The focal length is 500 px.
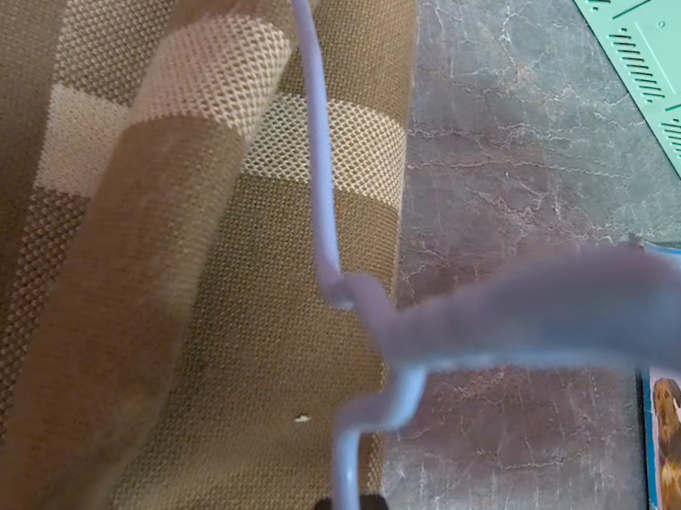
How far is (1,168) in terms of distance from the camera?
0.479ft

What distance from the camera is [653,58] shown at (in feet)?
1.127

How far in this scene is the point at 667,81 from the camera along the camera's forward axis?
352mm

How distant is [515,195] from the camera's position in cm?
28.6

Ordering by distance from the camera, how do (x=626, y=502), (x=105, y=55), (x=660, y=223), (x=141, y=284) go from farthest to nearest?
1. (x=660, y=223)
2. (x=626, y=502)
3. (x=105, y=55)
4. (x=141, y=284)

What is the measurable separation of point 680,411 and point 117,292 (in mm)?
384

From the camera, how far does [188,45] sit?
13.4 cm

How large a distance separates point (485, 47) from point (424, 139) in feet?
0.261

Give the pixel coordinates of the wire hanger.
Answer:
[312, 103]

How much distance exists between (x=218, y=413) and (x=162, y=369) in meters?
0.041

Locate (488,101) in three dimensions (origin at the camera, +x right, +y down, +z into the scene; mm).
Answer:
(85, -82, 282)

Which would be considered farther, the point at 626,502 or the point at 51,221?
the point at 626,502

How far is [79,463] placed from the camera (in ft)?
0.371

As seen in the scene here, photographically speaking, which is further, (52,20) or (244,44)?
(52,20)

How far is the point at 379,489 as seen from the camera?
0.662 feet

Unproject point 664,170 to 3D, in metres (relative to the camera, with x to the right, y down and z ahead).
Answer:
(0.258, -0.063, 0.391)

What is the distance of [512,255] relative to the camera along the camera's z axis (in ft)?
0.918

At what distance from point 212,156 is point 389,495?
0.530 ft
